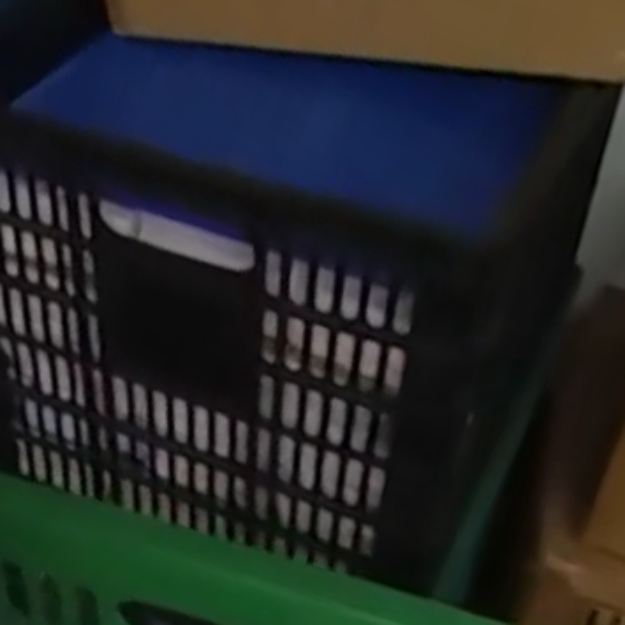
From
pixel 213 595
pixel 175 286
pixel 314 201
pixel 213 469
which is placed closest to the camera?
pixel 213 595

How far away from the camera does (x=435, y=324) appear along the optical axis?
82.7 cm

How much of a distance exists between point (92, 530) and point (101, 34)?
0.576m

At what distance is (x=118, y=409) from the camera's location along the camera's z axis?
913mm

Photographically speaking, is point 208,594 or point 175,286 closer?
point 208,594

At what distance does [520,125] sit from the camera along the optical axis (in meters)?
0.830

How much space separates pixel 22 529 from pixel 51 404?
0.449m

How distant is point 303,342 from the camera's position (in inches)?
31.15

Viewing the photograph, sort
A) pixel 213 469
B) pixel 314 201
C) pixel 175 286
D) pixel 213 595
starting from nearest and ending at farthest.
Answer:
pixel 213 595
pixel 314 201
pixel 175 286
pixel 213 469

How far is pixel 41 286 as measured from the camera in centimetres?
86.2

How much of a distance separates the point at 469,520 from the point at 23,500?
664mm

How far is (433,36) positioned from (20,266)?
14.79 inches

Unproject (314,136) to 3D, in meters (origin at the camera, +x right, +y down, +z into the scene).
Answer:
(0.001, -0.143, 0.924)

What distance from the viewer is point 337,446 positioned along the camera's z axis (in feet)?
2.724

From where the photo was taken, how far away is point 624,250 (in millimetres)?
1314

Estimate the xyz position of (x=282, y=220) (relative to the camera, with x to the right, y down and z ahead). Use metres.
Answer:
(-0.020, -0.060, 0.744)

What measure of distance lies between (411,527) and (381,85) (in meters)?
0.377

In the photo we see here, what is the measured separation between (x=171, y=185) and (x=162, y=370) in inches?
6.47

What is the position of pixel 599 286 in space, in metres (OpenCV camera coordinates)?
(0.345, -0.030, 1.369)

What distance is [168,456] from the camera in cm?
91.7

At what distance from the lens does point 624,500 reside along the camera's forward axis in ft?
3.241

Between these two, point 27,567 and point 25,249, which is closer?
point 27,567

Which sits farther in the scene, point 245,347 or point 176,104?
point 176,104
